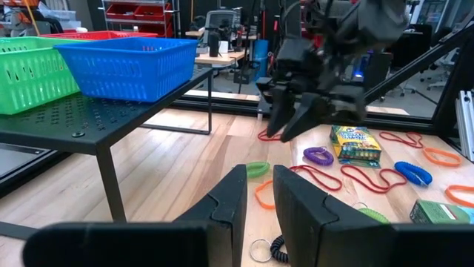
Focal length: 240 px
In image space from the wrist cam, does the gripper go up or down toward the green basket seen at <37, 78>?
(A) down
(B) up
B

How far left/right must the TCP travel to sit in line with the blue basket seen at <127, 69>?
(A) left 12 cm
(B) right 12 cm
A

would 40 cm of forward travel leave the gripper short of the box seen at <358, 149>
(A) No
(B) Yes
A

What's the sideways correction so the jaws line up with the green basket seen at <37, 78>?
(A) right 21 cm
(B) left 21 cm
B

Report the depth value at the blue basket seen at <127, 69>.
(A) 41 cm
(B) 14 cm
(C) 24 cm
C

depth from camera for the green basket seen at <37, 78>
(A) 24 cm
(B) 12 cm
A

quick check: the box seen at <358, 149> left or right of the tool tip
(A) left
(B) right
B

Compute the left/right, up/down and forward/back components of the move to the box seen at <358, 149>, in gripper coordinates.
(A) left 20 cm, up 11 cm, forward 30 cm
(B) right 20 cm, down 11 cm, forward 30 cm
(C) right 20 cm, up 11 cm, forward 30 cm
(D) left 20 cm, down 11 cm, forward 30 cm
B

